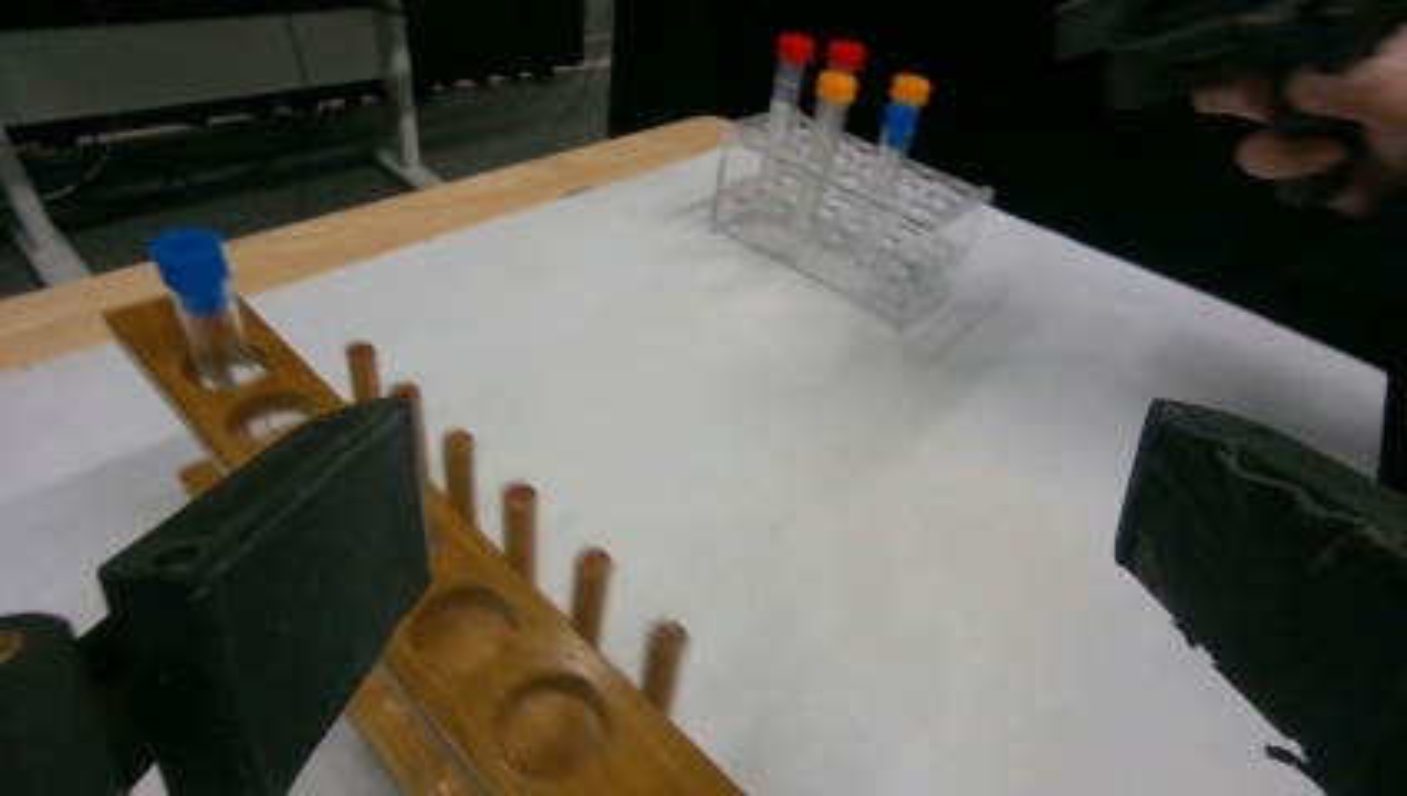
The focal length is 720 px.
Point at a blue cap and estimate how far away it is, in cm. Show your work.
Position in the image: (187, 253)
Edges: (189, 230), (189, 310)
Size in pixels = 310 - 230 = 80 px
Actual size ~ 2.1 cm
Distance from the camera = focal length * actual size / size in pixels = 720 * 2.1 / 80 = 18.9 cm
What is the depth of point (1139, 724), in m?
0.256
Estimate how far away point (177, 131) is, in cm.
179.7
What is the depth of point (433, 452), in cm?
30.9
